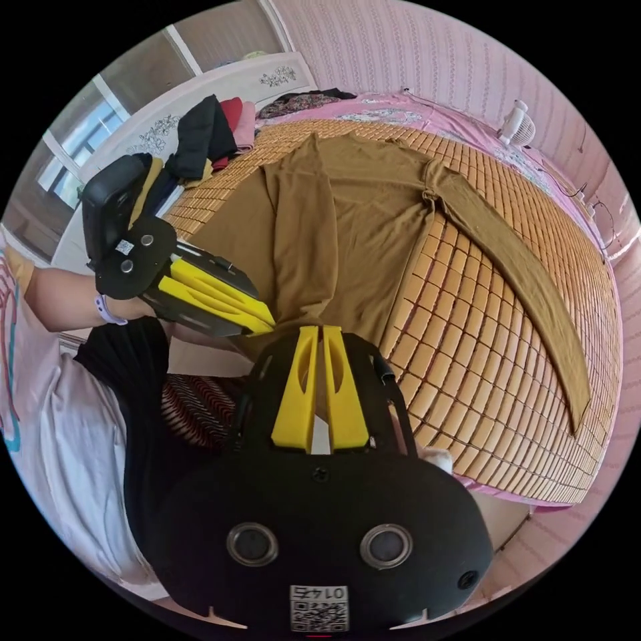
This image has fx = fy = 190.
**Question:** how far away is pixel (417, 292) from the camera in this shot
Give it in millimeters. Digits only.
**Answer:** 214

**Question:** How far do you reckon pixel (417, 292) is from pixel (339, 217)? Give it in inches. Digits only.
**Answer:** 6.8

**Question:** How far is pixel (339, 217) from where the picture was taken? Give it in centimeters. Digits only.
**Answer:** 27.4

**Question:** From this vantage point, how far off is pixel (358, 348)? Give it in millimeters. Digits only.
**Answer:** 96

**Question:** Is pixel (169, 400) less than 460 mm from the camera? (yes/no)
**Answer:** Yes

